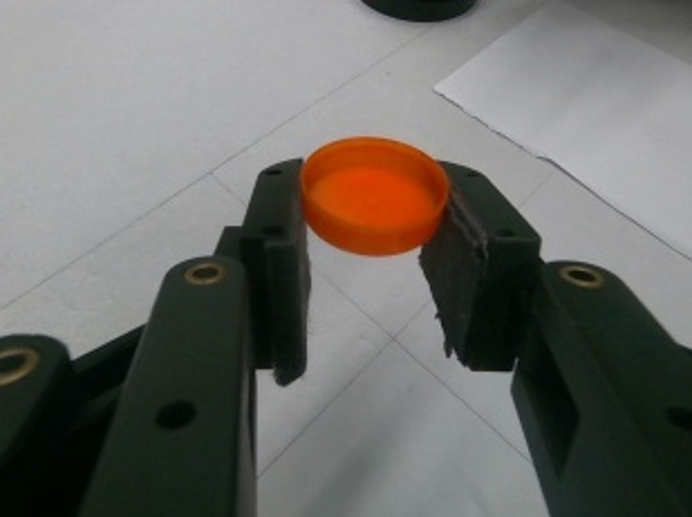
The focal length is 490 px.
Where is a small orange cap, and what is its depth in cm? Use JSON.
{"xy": [372, 195], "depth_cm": 10.5}
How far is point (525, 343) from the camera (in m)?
0.084
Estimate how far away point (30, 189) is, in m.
0.175
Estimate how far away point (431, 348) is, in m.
0.152
